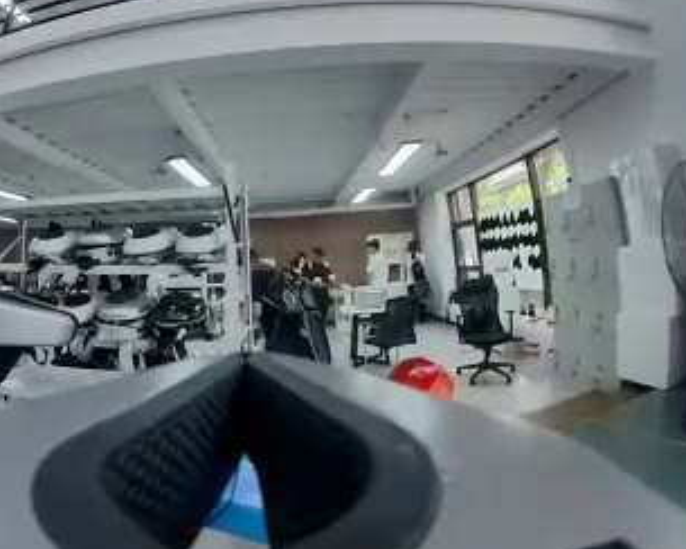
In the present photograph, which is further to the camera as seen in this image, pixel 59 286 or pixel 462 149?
pixel 462 149

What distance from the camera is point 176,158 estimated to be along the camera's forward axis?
3.08 metres

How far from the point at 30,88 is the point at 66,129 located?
146.1cm

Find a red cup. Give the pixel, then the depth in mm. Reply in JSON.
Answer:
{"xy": [423, 379], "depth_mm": 267}

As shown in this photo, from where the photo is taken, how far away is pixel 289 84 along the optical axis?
246.7cm

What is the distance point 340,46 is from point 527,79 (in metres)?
2.22

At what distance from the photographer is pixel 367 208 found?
224.32 inches

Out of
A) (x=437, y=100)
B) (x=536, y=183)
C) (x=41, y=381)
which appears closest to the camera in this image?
(x=41, y=381)

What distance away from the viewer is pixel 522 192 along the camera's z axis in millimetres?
4637

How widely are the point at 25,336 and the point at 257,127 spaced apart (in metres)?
3.53

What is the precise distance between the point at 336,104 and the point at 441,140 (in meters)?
2.02

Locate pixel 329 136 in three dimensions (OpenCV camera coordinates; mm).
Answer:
(-114, -1602, 3758)

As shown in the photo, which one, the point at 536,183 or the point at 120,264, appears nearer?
the point at 120,264

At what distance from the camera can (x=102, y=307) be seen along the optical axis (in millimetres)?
1642

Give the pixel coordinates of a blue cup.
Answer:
(232,498)

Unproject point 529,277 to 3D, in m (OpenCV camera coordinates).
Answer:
(2.638, 0.130, 4.810)

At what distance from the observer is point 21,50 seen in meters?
1.28

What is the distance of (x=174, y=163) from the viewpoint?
3.13m

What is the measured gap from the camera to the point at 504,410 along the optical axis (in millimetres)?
2946
